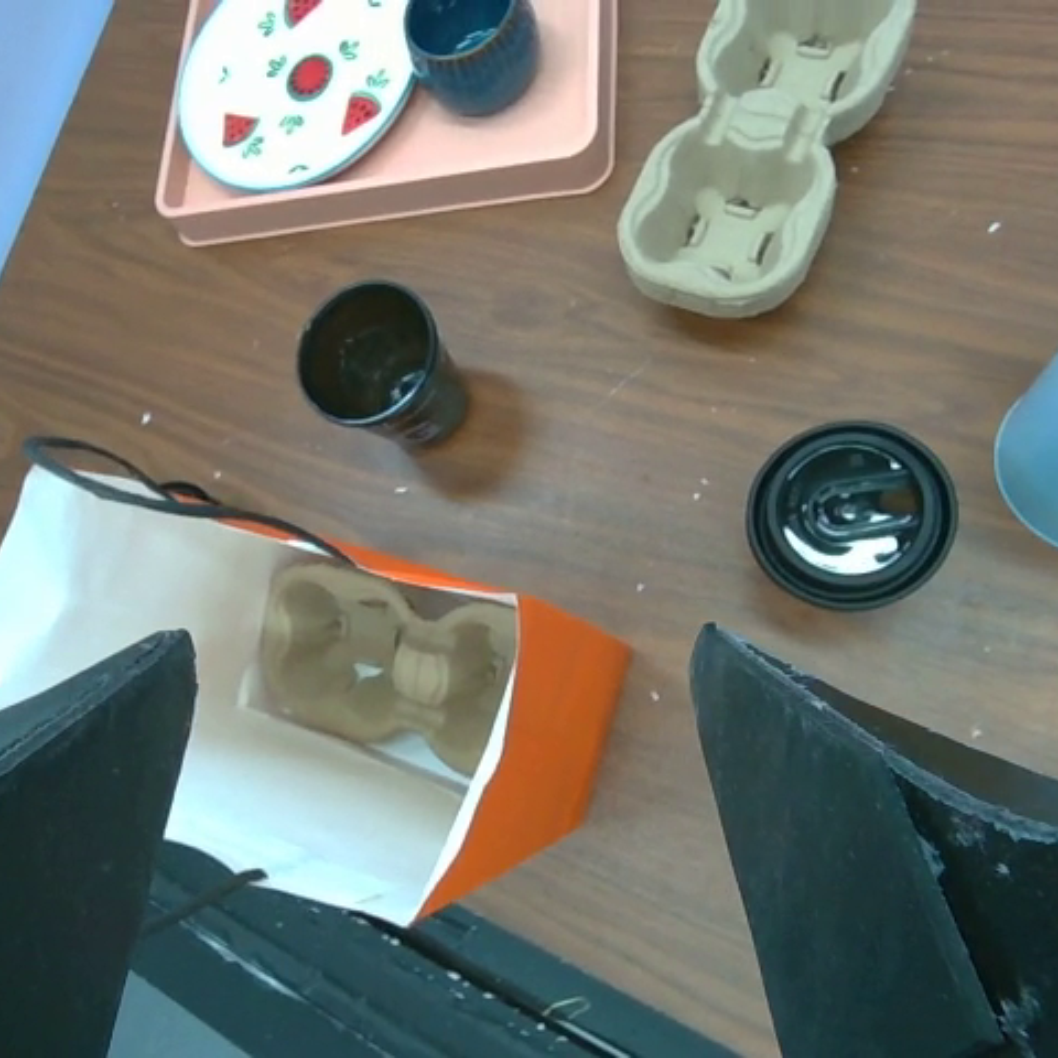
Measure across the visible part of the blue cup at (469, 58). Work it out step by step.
Physical size ≈ 8.4 cm
Opposite edges: (413, 58), (538, 58)
Apparent size = 538 − 413 = 125 px
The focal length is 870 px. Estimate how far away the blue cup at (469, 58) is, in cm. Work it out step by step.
Depth = focal length × physical size / apparent size = 870 × 8.4 / 125 = 58.5 cm
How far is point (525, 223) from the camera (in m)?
0.594
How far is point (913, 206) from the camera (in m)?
0.506
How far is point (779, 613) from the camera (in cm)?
49.1
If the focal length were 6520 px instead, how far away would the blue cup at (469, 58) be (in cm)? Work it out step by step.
Depth = focal length × physical size / apparent size = 6520 × 8.4 / 125 = 438.1 cm
